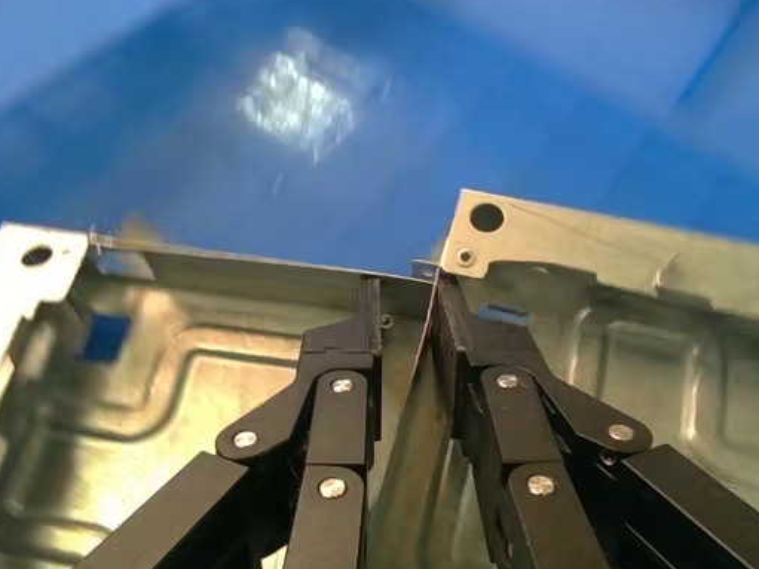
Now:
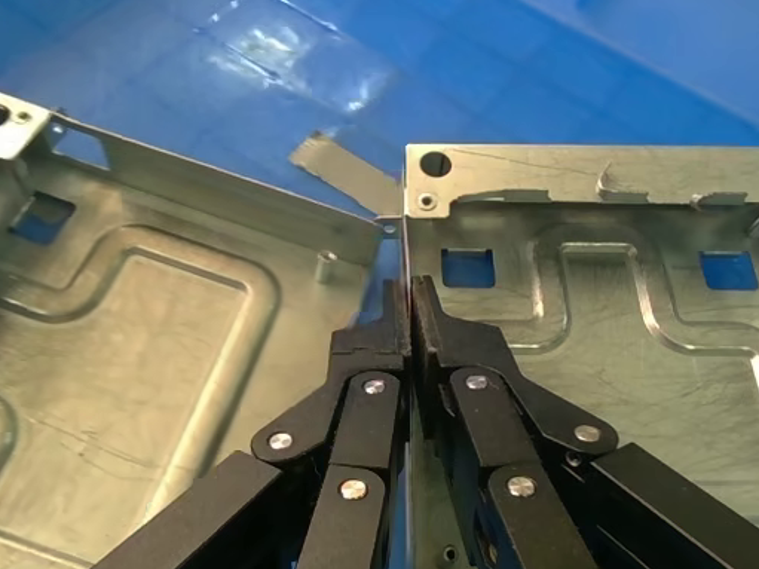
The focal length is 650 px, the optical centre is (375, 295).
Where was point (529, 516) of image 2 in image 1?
on the gripper
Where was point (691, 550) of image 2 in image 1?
on the gripper
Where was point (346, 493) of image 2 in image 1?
on the gripper
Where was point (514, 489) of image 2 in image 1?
on the gripper
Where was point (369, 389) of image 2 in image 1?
on the gripper
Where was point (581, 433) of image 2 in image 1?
on the gripper
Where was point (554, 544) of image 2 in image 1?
on the gripper
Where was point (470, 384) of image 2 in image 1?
on the gripper
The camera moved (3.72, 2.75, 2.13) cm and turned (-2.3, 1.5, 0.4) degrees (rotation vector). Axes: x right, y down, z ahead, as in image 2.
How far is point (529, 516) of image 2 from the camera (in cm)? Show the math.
Match in image 1: it moves with the camera, so can't triangulate
Depth ≈ 8.2 cm
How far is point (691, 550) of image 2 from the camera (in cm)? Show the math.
Match in image 1: it moves with the camera, so can't triangulate
Depth ≈ 8.0 cm
